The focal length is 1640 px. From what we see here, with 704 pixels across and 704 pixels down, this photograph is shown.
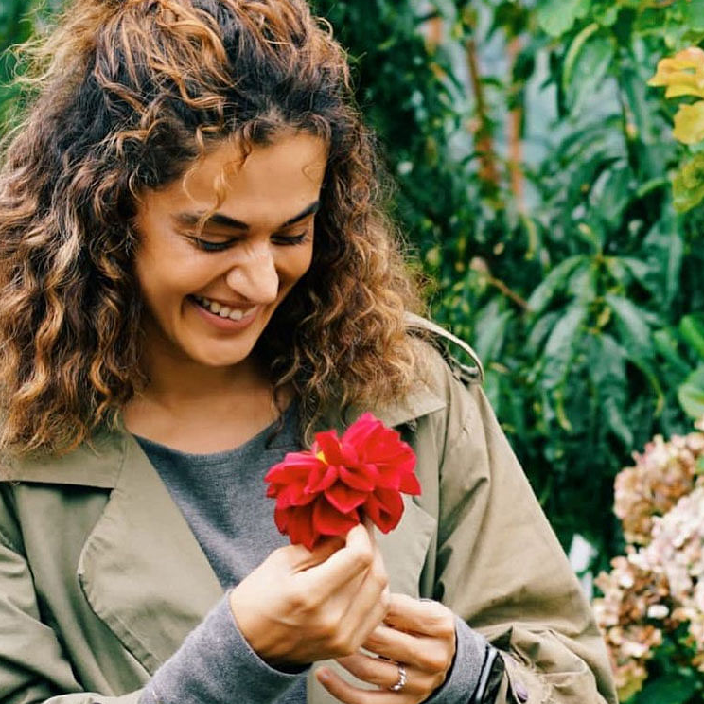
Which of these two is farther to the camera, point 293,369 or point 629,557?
point 629,557

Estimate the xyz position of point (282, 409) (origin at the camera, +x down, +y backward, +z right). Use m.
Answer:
(0.07, -2.05, -0.09)

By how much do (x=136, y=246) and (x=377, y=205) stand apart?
0.38 metres

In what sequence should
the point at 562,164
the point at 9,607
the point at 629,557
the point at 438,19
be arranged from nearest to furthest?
the point at 9,607 < the point at 629,557 < the point at 562,164 < the point at 438,19

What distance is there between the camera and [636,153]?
300 centimetres

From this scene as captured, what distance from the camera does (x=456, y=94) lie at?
3784 mm

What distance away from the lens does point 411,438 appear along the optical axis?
2.02 meters

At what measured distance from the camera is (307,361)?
6.76 ft

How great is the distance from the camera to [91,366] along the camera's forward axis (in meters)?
1.92

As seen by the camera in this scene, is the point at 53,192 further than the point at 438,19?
No

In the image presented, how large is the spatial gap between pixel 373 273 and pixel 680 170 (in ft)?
1.79

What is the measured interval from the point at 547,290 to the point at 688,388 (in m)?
0.37

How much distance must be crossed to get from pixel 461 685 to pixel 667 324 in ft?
4.26

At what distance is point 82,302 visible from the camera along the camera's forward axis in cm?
194

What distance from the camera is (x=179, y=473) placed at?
1989mm

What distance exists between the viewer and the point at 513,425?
295 cm

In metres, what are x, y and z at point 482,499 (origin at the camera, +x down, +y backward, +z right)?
(0.18, -2.01, 0.16)

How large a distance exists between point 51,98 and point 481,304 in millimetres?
1403

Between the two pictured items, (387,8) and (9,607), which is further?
(387,8)

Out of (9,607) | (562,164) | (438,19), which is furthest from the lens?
(438,19)

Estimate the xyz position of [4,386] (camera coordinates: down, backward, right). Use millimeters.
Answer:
(41, -1916, -408)

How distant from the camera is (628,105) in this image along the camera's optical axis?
3016 millimetres

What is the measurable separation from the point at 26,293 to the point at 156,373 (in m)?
0.19
